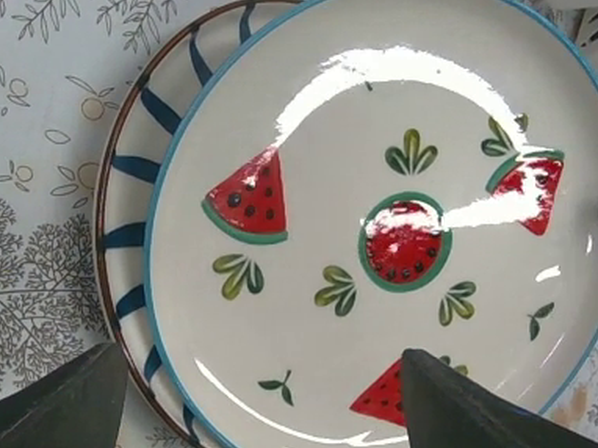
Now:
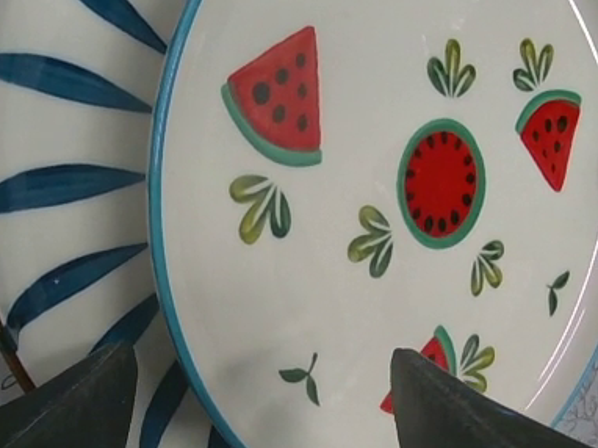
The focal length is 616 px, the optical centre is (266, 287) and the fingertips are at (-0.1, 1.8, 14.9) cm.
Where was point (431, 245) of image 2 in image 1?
[394, 289]
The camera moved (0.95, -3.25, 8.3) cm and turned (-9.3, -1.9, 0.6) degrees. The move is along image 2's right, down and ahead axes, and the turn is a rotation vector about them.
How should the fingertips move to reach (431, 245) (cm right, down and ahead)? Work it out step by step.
Same point in image 1: (394, 289)
Lens distortion: small
Corrected for the turn = (394, 289) rotated by (9.3, 1.9, -0.6) degrees = (417, 186)
Parallax in y = 186 − 245 = -59 px
Pixels from centre = 186 − 287 = -101 px
Depth = (focal length × move down − pixels from centre × move ahead) ÷ parallax = (616 × (-3.25) − (-101) × 8.3) ÷ (-59) = (-2002 − (-838.3)) ÷ (-59) = -1163.7 ÷ (-59) = 19.7 cm
Right of the camera = (x − centre x) × depth ÷ focal length = (431 − 266) × 19.7 ÷ 616 = 5.3 cm
Down from the camera = (y − centre y) × depth ÷ focal length = (245 − 287) × 19.7 ÷ 616 = -1.3 cm
From the fingertips = (right, down, depth) − fingertips = (5.3, -1.3, 19.7) − (-0.1, 1.8, 14.9) = (5.4, -3.1, 4.8) cm
Between the fingers? no
